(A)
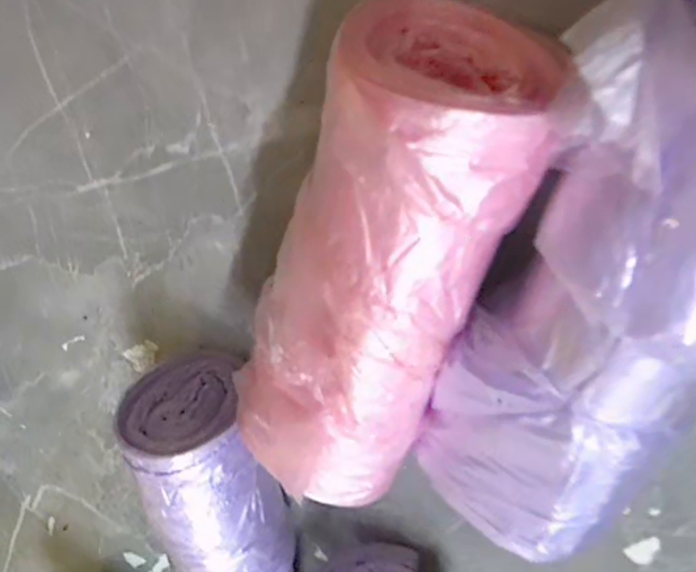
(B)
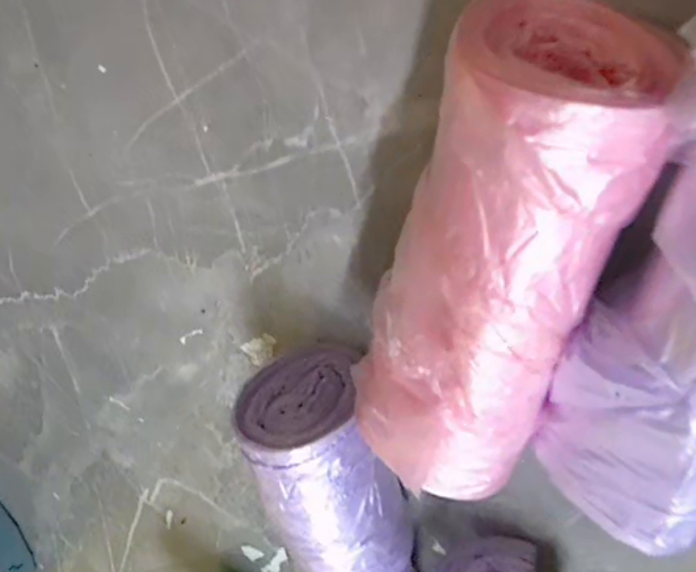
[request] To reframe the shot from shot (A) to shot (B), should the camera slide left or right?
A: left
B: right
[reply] A: left
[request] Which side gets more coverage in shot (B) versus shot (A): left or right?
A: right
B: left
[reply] B: left
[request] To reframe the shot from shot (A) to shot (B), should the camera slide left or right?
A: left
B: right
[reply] A: left
